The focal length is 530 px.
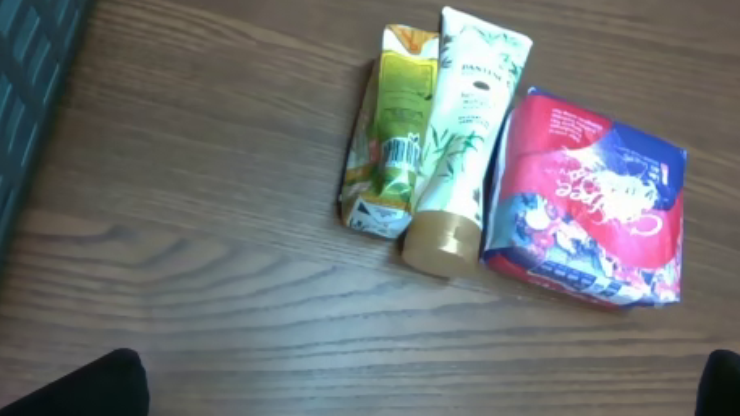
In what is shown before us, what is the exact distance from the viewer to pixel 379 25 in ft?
1.328

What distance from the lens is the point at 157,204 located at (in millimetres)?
338

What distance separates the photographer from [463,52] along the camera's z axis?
382 mm

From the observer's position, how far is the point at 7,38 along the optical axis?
0.767 feet

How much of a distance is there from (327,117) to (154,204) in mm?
127

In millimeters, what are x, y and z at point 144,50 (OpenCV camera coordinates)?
(-151, -106, 363)

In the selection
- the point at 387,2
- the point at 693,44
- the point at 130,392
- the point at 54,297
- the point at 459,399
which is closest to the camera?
the point at 130,392

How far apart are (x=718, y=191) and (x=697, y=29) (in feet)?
0.545

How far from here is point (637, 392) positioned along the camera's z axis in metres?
0.364

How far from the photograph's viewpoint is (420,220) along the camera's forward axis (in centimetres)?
32.3

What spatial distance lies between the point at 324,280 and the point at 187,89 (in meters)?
0.158

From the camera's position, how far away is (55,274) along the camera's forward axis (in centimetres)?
31.7

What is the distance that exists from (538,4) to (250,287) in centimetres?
33.5

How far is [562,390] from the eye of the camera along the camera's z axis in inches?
13.93

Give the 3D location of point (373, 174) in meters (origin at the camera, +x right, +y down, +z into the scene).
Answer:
(0.002, -0.020, 0.316)

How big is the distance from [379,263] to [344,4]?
202 millimetres

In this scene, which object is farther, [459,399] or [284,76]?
[284,76]

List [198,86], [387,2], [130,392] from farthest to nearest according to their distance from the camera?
[387,2], [198,86], [130,392]

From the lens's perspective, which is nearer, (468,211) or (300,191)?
(468,211)

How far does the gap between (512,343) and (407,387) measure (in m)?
0.079

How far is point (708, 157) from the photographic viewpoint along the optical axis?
0.434 metres

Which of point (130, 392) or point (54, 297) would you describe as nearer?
point (130, 392)

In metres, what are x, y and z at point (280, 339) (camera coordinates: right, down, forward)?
(-0.054, 0.080, 0.329)
